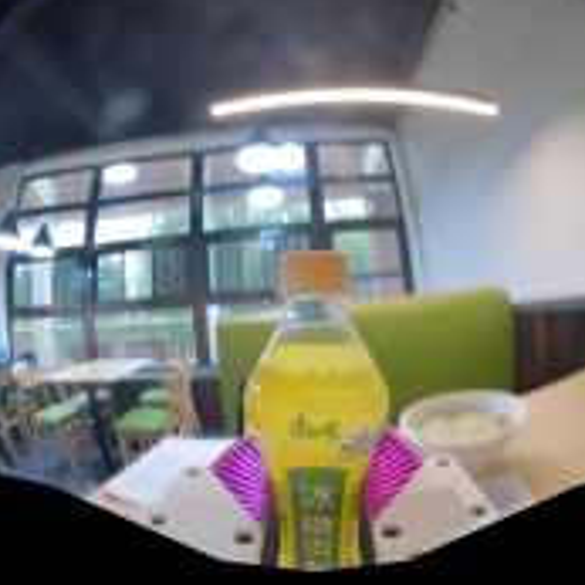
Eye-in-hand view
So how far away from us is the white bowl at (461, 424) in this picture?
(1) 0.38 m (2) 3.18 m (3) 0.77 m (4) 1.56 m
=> (1) 0.38 m
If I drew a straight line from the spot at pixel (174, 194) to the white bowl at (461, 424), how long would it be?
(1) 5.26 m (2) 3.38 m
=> (2) 3.38 m
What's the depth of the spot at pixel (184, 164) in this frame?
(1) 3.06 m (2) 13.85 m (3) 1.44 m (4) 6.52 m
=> (1) 3.06 m
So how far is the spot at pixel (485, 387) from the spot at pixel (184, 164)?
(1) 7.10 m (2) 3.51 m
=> (2) 3.51 m
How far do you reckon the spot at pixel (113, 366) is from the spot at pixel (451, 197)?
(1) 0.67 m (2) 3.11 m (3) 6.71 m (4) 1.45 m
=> (2) 3.11 m
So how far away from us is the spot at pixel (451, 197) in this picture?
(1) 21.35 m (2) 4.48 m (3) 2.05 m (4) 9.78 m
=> (3) 2.05 m
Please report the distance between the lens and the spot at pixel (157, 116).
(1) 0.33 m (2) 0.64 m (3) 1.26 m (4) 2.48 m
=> (4) 2.48 m
